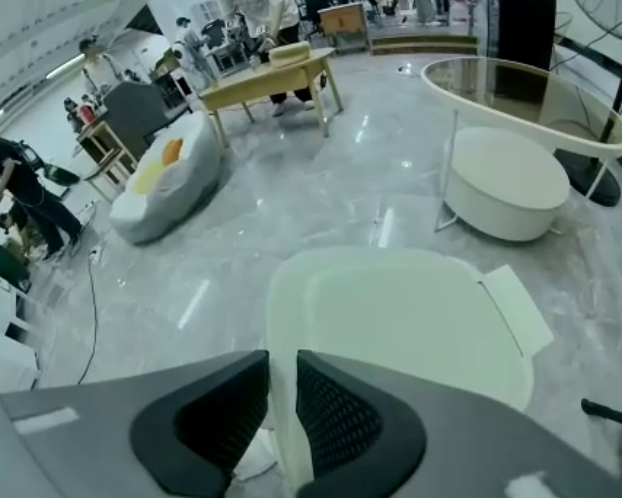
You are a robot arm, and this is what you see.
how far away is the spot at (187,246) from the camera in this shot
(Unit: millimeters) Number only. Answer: 988
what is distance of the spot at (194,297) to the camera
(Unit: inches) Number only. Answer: 31.1
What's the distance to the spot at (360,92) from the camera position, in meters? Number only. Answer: 1.623
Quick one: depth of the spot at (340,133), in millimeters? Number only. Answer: 1260
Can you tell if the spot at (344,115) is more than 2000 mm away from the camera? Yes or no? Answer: no
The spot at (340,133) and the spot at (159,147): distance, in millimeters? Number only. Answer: 1244
